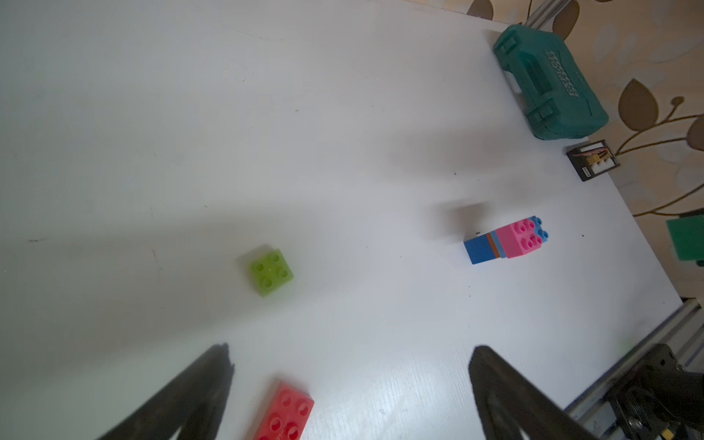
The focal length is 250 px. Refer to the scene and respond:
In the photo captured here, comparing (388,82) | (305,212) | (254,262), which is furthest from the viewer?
(388,82)

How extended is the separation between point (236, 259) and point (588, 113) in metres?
0.675

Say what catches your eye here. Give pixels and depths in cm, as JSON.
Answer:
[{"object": "blue-and-orange stem", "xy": [482, 248], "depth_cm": 31.5}, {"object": "red brick", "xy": [283, 413], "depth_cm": 20.2}, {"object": "lime brick", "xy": [271, 272], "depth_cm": 22.9}]

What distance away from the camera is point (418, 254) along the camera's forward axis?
311 mm

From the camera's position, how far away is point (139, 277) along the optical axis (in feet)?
0.691

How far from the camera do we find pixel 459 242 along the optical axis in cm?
33.9

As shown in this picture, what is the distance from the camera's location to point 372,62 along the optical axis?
1.315 feet

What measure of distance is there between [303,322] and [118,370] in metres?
0.143

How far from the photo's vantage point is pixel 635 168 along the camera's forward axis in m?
0.553

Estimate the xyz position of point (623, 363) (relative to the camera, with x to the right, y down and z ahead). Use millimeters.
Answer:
(415, 206, 373)

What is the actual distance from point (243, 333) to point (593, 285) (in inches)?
20.94

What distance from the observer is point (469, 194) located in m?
0.376

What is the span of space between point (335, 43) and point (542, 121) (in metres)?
0.414

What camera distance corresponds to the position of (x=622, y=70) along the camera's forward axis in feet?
1.789

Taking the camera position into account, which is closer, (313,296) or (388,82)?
(313,296)

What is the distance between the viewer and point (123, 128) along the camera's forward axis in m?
0.245

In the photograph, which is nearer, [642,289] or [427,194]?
[427,194]

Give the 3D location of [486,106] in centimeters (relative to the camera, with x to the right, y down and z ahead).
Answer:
(25.8, -19.8, 46.6)
